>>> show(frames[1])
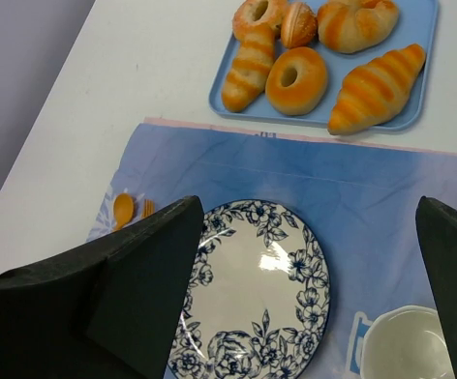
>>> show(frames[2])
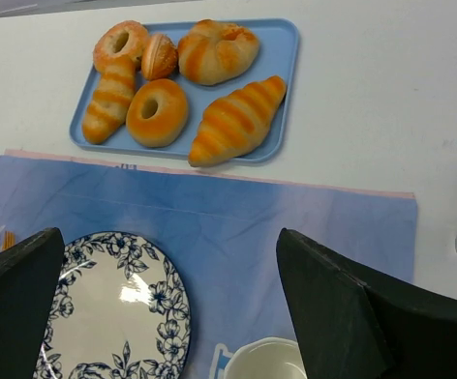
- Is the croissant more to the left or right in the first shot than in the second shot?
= right
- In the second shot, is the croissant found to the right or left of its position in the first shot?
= left
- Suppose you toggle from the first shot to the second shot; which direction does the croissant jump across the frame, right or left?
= left
